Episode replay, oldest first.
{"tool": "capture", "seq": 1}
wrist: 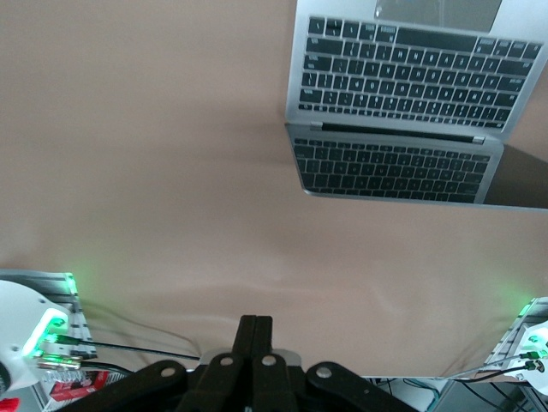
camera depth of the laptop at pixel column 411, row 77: 39.0 centimetres
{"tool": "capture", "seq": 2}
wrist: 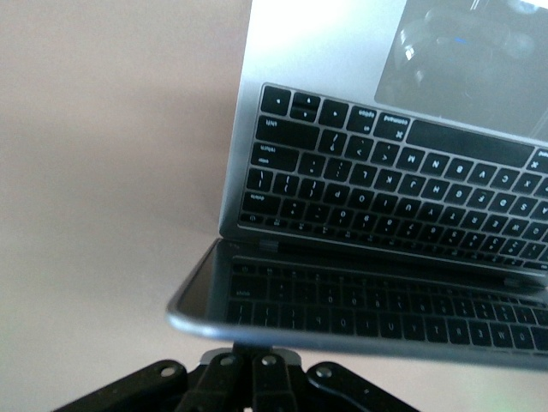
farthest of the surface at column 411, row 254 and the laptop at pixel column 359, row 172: the surface at column 411, row 254
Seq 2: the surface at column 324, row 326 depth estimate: 17.9 centimetres
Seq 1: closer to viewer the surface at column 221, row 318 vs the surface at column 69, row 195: the surface at column 69, row 195
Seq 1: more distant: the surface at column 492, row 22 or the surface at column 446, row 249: the surface at column 446, row 249
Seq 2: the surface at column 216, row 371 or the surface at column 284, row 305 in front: the surface at column 216, row 371
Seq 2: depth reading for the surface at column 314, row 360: 33.6 centimetres
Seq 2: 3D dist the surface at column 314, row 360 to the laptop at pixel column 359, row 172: 20.8 centimetres
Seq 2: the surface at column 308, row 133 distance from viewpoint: 21.8 centimetres
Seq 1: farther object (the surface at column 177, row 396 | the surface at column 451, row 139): the surface at column 451, row 139
